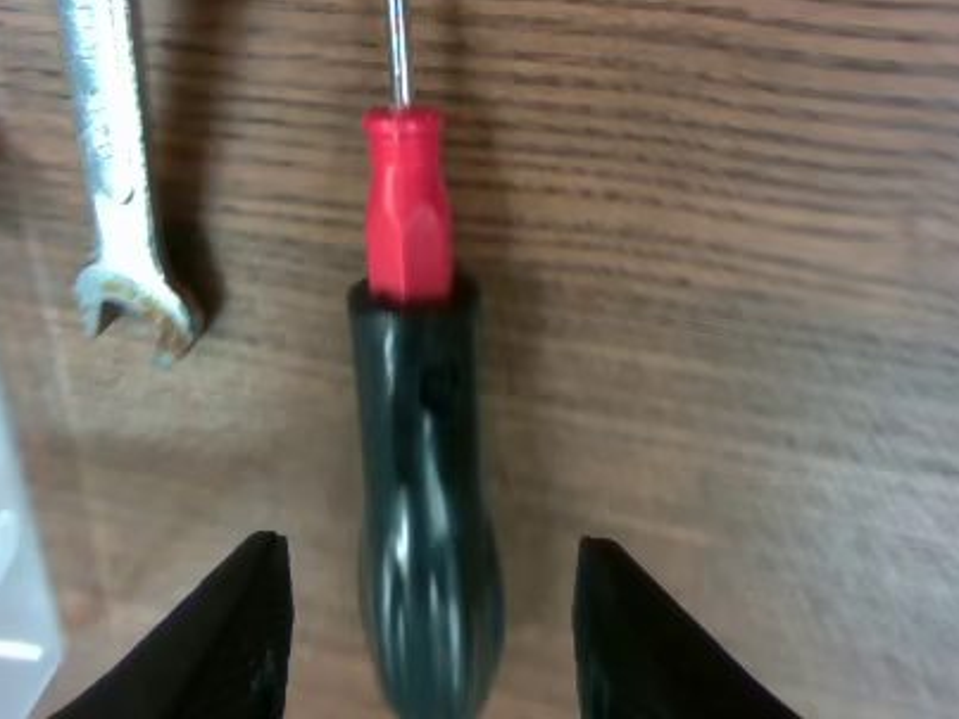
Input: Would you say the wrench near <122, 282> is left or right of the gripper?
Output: Left
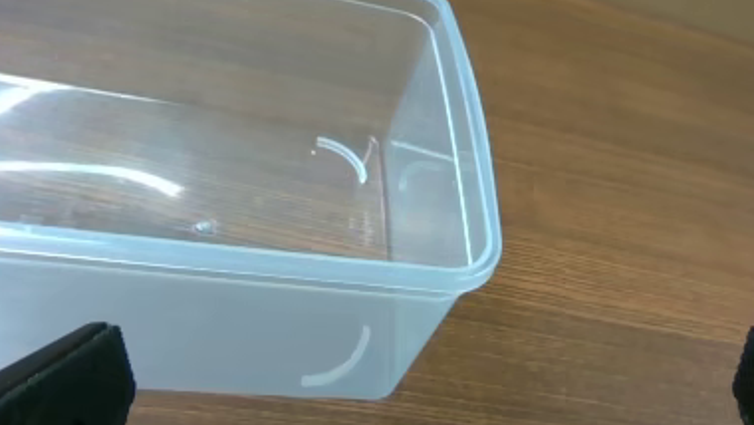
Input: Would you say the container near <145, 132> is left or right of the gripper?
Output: Left
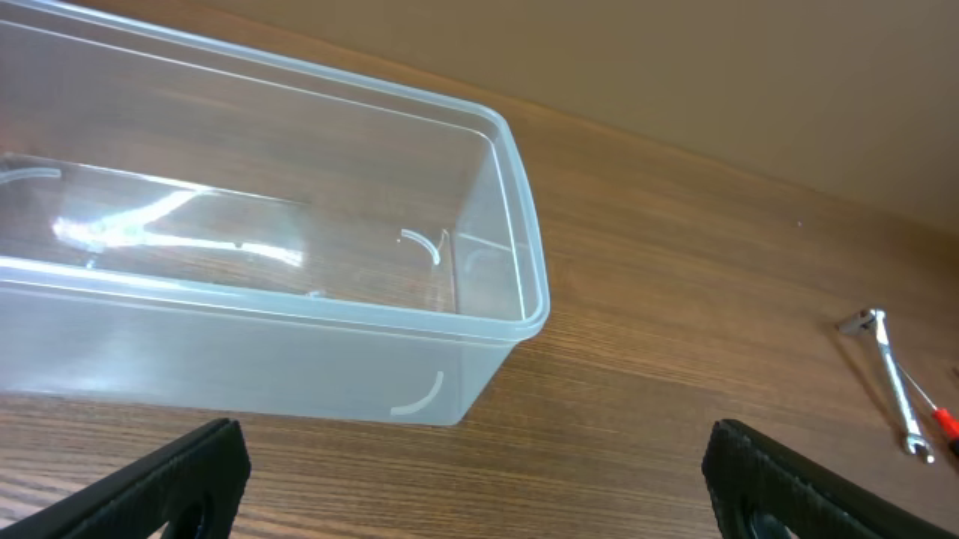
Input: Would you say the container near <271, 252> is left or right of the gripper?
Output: Left
